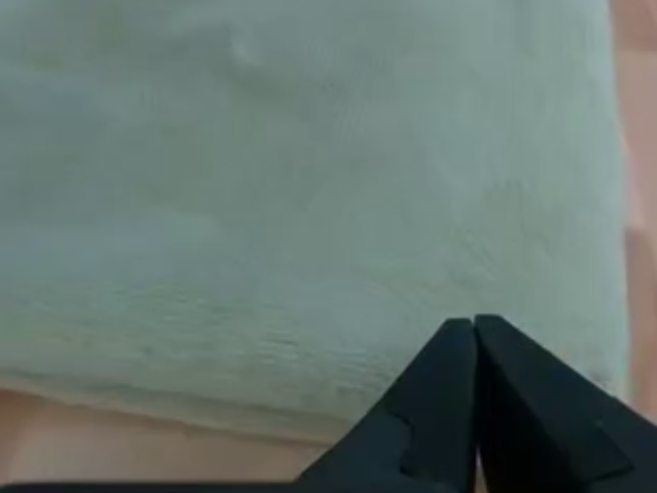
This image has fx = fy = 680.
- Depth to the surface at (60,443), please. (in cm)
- 13.2 cm
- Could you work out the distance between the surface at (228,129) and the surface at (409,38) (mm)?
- 54 mm
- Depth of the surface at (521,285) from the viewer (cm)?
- 13.0 cm
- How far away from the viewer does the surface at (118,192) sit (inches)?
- 5.7 in
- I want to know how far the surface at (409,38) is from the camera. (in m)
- 0.174 m
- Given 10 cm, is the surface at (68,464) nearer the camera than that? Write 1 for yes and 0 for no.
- 0
